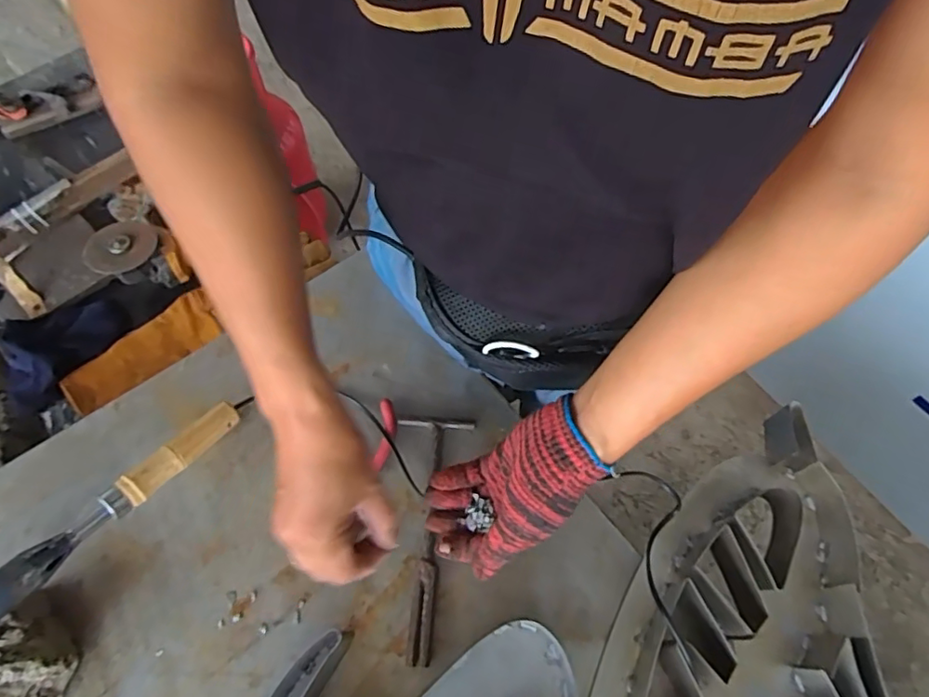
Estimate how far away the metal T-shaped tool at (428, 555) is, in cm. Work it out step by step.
Edges: (427, 416), (427, 667)
Physical span across the line of sight ~ 23.7 cm
Apparent span = 667 - 416 = 251 px
Focal length ~ 570 px
Distance from the camera = focal length * physical span / apparent span = 570 * 23.7 / 251 = 53.8 cm
